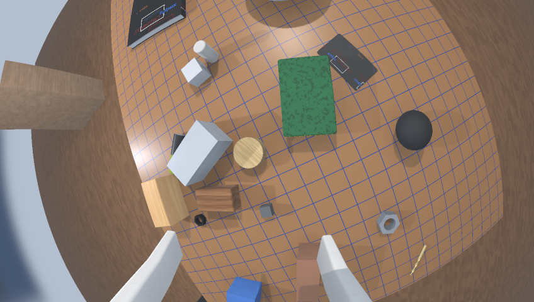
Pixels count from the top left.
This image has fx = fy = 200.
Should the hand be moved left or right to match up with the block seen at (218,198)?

Left

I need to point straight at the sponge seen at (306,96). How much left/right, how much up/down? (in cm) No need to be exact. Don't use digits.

Seven centimetres to the right, then nine centimetres up

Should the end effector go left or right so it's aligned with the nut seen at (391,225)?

Right

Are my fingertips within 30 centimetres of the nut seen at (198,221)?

Yep

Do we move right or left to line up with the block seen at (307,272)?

Right

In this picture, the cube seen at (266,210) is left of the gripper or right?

Right

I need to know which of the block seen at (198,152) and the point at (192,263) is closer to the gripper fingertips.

The block seen at (198,152)

